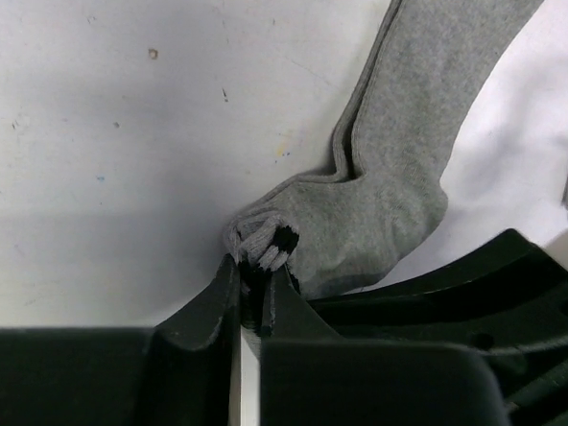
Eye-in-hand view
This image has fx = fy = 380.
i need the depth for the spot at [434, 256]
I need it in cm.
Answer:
It's 25.3 centimeters away.
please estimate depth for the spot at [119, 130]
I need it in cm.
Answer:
Looks like 11.1 centimeters.
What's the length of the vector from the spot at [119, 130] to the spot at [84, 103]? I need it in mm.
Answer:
Somewhere around 12 millimeters.
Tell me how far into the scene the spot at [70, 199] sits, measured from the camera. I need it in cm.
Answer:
The camera is 11.1 centimeters from the spot at [70, 199].
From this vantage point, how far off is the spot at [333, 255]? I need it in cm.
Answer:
Depth: 17.5 centimeters.
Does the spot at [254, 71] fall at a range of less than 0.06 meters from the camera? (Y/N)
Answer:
N.
